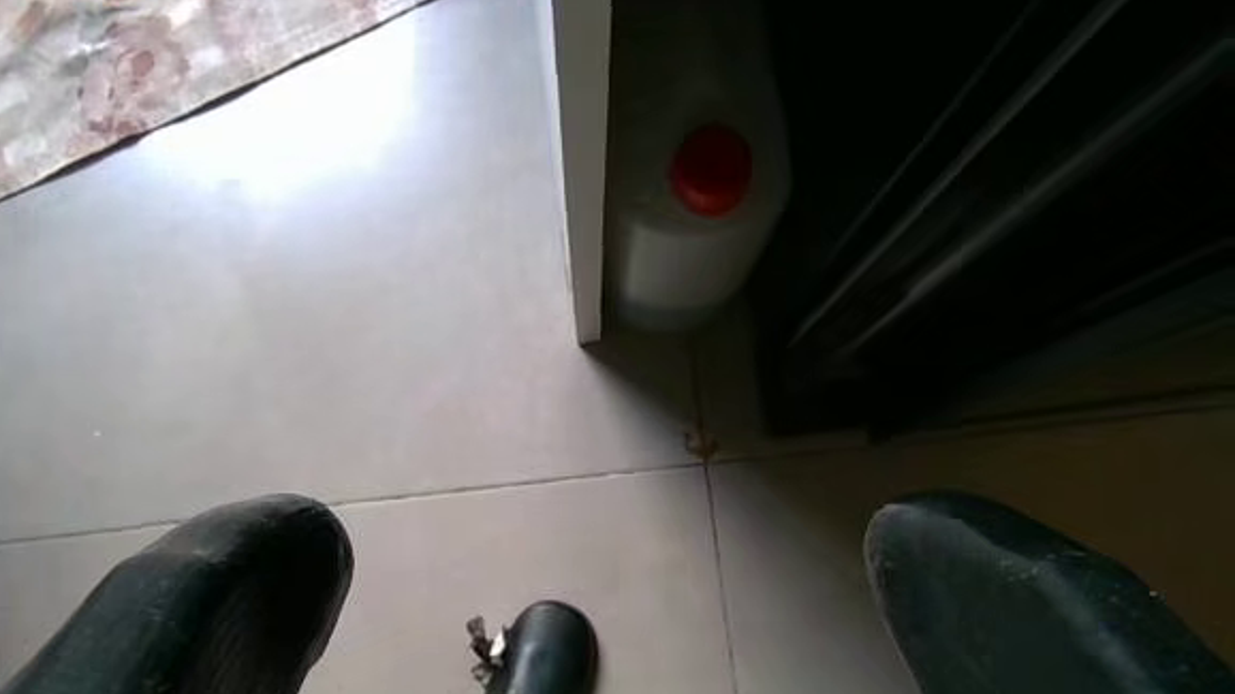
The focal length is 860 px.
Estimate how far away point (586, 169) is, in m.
0.360
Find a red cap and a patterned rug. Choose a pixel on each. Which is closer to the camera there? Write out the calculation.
Red cap: at (710, 167), depth ≈ 45.9 cm
Patterned rug: at (22, 54), depth ≈ 76.5 cm
Compare the depths: 45.9 < 76.5
Answer: red cap
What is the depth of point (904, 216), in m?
0.339
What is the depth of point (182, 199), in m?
0.738
